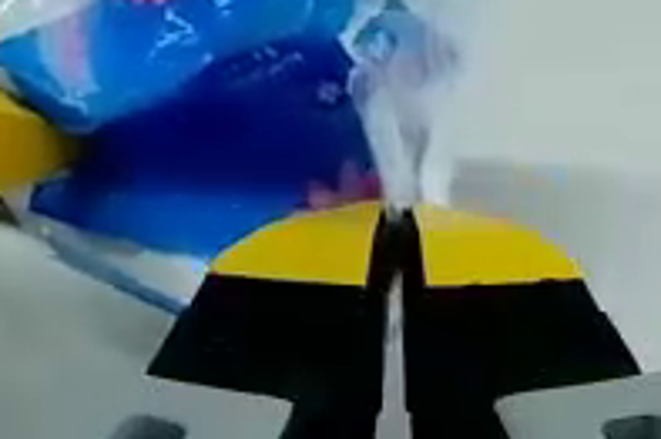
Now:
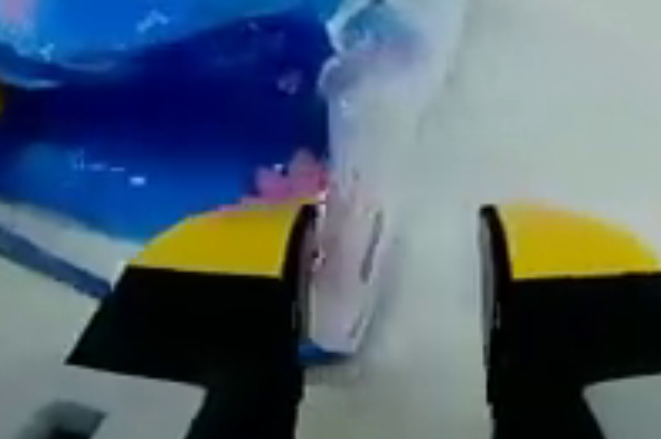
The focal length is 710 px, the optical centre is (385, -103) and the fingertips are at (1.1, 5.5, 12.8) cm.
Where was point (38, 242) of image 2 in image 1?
[132, 276]
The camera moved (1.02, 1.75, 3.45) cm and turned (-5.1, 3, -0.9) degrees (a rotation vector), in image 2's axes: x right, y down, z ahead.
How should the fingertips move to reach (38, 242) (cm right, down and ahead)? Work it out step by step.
Match in image 1: (132, 276)
Lens distortion: too large to triangulate
Depth by eye ≈ 14.8 cm
Right of the camera ≈ -8.8 cm
Down from the camera ≈ 8.7 cm
From the fingertips = (right, down, depth) - fingertips = (-8.8, 8.7, 14.8) - (1.1, 5.5, 12.8) = (-9.9, 3.2, 2.0) cm
If I closed now, would that point be between the fingertips? no
